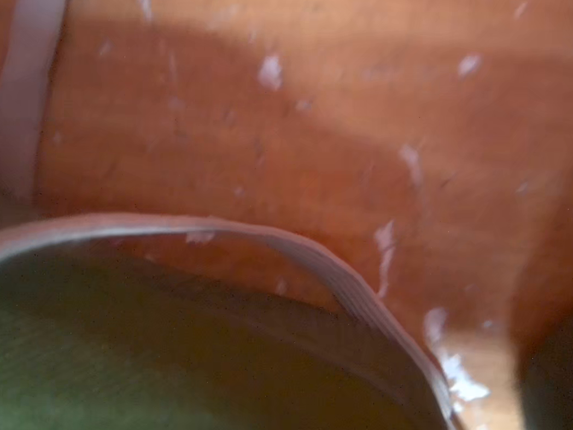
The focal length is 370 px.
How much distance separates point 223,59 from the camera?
0.335ft

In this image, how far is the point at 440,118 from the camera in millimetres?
95

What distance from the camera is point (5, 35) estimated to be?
110 mm

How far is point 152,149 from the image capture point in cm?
10.9

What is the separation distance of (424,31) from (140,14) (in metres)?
0.07

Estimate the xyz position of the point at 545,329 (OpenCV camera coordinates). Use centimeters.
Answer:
(7.7, 3.1, 10.0)

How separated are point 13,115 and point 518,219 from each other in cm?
14.4

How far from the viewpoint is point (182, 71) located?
104 millimetres

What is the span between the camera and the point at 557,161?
92 mm

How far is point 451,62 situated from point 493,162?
27 millimetres

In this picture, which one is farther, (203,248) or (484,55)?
(203,248)

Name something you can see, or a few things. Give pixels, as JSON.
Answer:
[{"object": "collar", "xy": [95, 333]}]

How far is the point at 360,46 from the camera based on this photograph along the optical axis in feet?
0.31

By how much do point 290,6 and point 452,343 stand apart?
0.323ft

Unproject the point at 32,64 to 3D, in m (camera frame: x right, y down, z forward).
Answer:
(-0.068, -0.037, 0.110)

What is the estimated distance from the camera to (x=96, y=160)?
11.2 cm
